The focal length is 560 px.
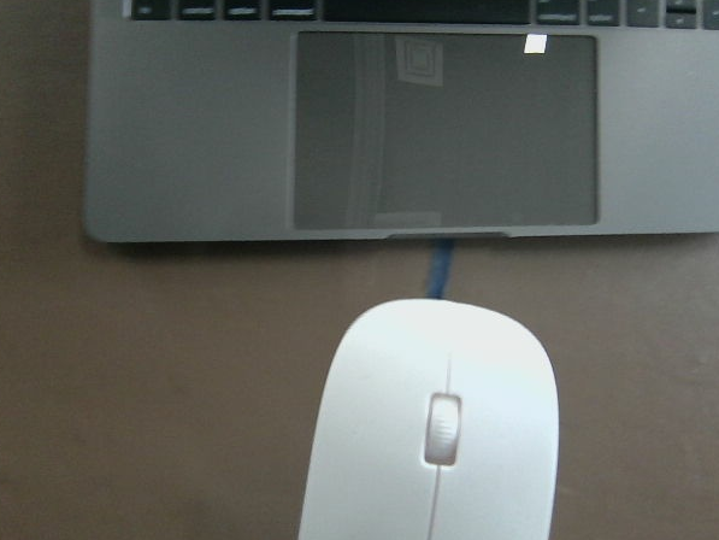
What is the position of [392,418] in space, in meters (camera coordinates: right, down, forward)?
(0.007, 0.032, 0.120)

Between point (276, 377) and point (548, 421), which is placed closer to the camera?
point (548, 421)

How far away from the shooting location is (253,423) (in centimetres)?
24.0

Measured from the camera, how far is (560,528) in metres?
0.246

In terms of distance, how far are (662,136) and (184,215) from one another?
218mm

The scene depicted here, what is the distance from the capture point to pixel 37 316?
0.235 meters

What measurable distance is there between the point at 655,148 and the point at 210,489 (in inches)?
9.84

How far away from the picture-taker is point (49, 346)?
23.5 centimetres

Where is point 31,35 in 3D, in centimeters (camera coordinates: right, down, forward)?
(-14.0, -10.0, 24.2)

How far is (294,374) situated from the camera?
242mm

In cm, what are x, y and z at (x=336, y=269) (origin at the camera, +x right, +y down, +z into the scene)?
(-1.0, 0.0, 24.6)

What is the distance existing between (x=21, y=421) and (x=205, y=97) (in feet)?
0.511

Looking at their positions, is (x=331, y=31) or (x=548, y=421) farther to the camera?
(x=331, y=31)

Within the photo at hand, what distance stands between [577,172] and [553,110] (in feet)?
0.100

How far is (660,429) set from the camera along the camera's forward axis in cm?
25.4

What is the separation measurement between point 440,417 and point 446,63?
181mm

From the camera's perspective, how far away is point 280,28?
24.5 cm

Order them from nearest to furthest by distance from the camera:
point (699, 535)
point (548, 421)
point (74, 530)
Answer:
1. point (548, 421)
2. point (74, 530)
3. point (699, 535)

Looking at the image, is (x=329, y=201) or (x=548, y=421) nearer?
(x=548, y=421)

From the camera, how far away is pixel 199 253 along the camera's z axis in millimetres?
242

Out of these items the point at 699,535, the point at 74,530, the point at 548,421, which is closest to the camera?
the point at 548,421

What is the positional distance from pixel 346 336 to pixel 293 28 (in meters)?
0.172

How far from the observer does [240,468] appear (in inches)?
9.38
